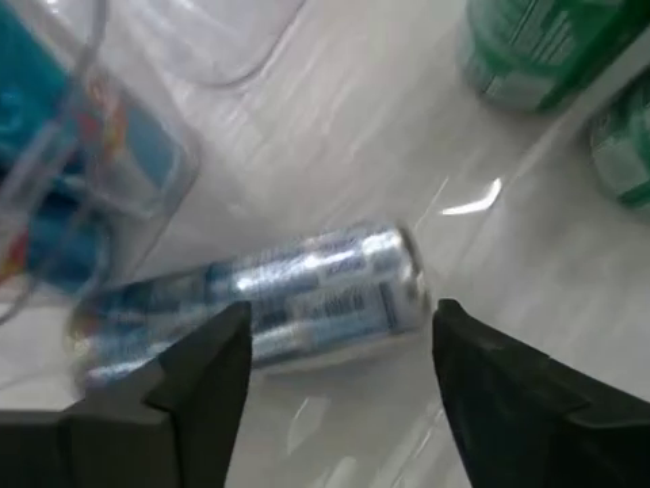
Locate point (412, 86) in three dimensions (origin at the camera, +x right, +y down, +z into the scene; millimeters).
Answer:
(42, -77, 217)

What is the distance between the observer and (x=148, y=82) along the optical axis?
229mm

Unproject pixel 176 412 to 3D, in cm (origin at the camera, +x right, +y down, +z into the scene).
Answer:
(-2.1, 2.4, 6.0)

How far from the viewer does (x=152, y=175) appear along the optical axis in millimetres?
193

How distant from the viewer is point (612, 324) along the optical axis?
19.3 cm

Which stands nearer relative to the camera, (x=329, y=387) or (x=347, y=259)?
(x=347, y=259)

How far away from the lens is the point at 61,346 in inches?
8.29

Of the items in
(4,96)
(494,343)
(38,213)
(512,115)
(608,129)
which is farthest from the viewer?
(512,115)

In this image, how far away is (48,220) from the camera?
0.156 m

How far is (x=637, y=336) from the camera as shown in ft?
0.627

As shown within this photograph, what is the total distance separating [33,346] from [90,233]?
78 mm

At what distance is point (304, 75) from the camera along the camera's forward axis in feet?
0.730

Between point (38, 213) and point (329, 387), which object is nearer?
point (38, 213)

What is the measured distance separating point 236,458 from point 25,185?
143 millimetres

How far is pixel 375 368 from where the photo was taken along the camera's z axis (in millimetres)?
198

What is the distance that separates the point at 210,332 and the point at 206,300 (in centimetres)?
7.9

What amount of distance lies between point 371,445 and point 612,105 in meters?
0.174
